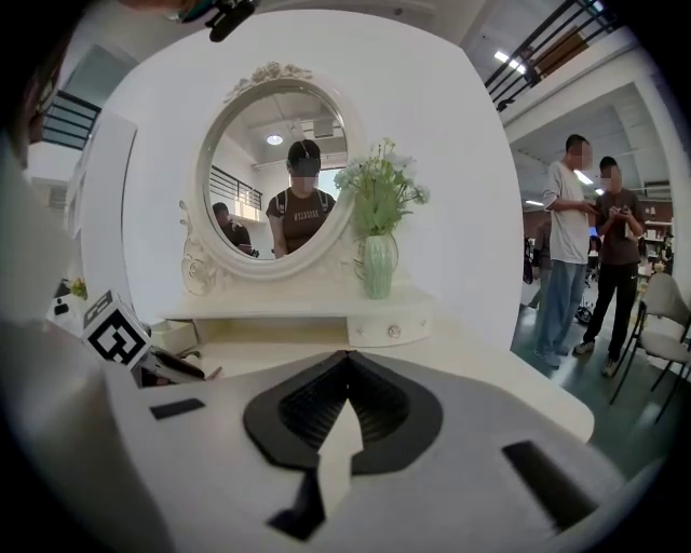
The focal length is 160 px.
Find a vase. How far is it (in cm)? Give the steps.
Position in the image: (378, 259)
Edges: (364, 267), (393, 267)
Size in pixels = 393 - 364 = 29 px
Physical size: about 5.6 cm
Depth = focal length * physical size / size in pixels = 160 * 5.6 / 29 = 30.9 cm
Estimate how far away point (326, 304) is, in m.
0.34
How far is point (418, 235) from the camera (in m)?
0.39
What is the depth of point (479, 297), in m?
0.43
